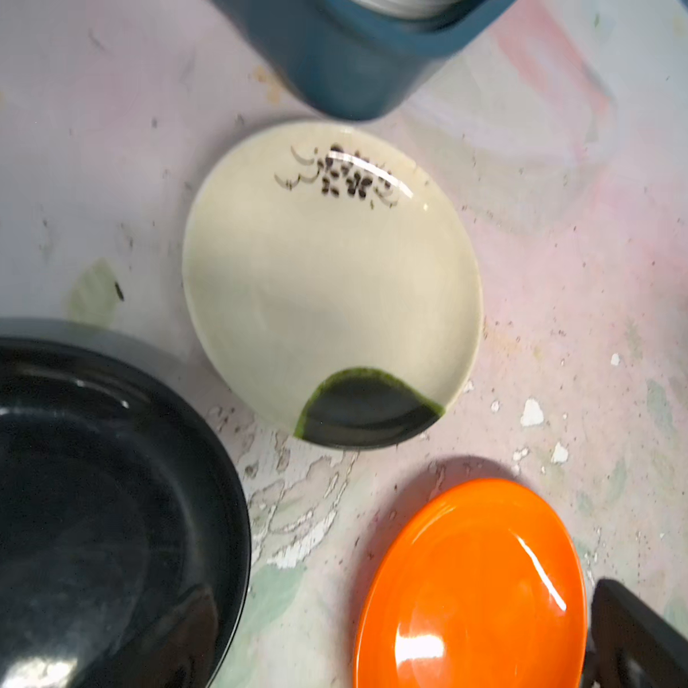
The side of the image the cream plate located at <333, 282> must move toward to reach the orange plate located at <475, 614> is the right.
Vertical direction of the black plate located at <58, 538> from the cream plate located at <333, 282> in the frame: down
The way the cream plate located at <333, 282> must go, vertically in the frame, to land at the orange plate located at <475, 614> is down.
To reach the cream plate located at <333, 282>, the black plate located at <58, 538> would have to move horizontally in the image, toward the right.
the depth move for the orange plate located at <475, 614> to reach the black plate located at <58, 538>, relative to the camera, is closer
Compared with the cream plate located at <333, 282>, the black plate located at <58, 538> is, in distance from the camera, closer.
